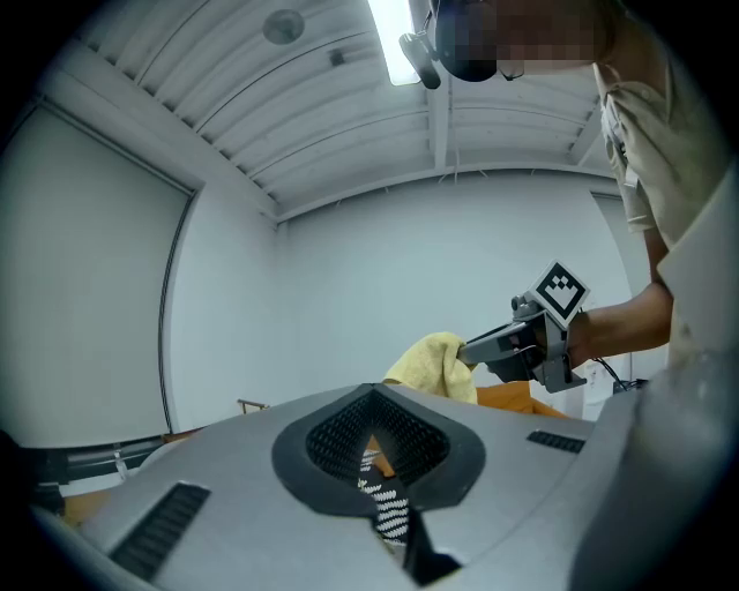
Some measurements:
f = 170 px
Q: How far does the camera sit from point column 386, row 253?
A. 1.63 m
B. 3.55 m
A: A.
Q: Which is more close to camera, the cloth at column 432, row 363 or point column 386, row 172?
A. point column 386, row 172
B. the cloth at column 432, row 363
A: B.
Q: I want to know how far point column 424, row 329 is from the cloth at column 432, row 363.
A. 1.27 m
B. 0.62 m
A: A.
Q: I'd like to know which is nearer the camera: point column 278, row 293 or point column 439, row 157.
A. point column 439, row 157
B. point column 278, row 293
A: A.
